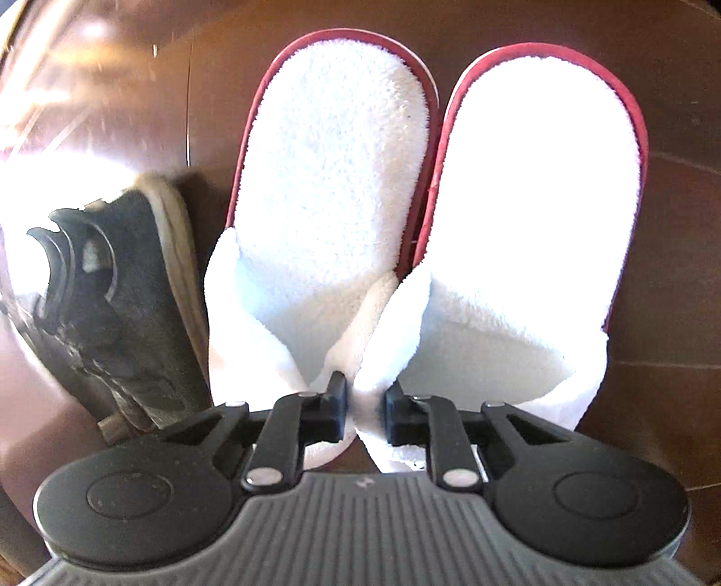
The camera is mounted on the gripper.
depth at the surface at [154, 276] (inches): 8.4
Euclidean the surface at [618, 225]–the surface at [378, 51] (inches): 5.0
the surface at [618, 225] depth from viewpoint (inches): 4.3
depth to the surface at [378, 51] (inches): 4.6
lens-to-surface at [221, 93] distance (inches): 7.2
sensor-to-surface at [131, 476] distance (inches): 2.0
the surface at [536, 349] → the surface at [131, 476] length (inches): 5.8
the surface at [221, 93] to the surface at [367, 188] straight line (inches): 5.5
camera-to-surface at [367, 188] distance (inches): 5.5
